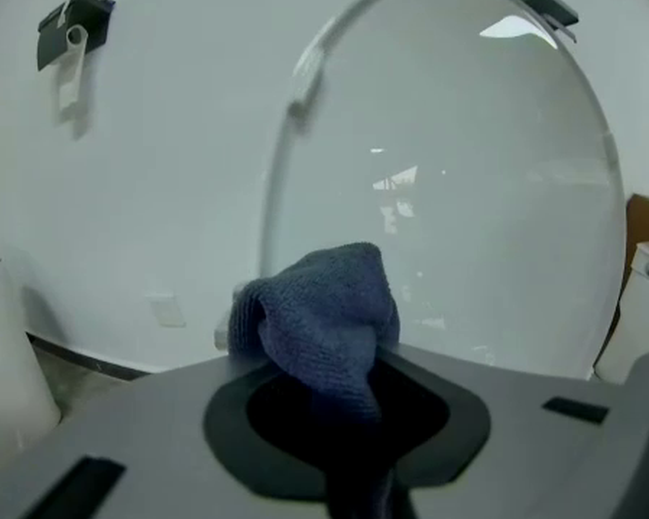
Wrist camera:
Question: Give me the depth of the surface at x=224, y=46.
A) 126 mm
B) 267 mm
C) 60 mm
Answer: B

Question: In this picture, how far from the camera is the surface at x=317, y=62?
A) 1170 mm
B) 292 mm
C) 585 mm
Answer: B

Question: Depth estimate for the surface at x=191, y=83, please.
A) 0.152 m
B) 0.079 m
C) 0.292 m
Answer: C

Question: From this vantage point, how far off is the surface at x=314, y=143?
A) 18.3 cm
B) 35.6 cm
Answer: B

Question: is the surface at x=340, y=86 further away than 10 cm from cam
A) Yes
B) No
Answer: A

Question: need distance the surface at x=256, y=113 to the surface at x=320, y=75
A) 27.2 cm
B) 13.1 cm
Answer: B

